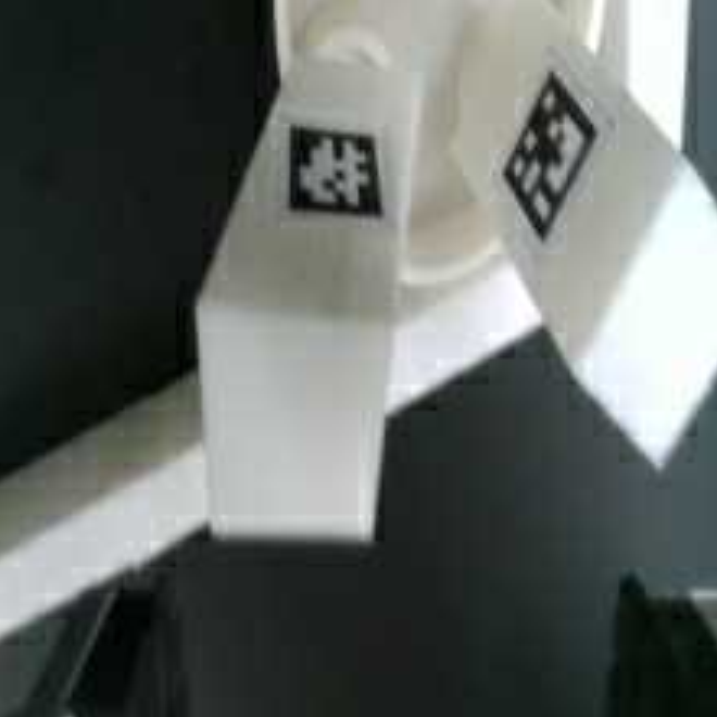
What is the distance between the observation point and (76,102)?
178 mm

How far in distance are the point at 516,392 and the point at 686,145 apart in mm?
91

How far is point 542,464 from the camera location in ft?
0.869

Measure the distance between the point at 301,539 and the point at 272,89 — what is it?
0.128m

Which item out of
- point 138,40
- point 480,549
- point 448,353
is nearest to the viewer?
point 138,40

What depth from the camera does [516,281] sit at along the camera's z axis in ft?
0.622

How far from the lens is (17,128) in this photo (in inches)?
7.01

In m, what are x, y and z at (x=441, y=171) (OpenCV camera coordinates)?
(0.031, -0.040, 0.194)

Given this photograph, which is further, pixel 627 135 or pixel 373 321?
pixel 627 135

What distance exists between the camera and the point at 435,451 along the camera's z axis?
252 mm

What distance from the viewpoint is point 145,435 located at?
20.7 cm

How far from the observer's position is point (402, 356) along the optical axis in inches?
7.65

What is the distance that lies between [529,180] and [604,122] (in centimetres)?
2.2

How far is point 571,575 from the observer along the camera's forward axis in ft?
0.973

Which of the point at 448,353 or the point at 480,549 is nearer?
the point at 448,353

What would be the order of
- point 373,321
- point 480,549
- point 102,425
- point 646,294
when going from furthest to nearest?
point 480,549 → point 102,425 → point 646,294 → point 373,321

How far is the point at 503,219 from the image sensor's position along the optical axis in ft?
0.490

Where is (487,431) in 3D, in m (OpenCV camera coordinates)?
(0.063, 0.020, 0.252)

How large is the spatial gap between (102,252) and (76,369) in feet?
0.111

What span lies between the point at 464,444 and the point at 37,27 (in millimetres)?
197

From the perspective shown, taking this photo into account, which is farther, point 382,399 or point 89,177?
point 89,177

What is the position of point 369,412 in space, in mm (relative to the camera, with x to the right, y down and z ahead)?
(2, 6, 104)

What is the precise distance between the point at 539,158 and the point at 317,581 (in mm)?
176
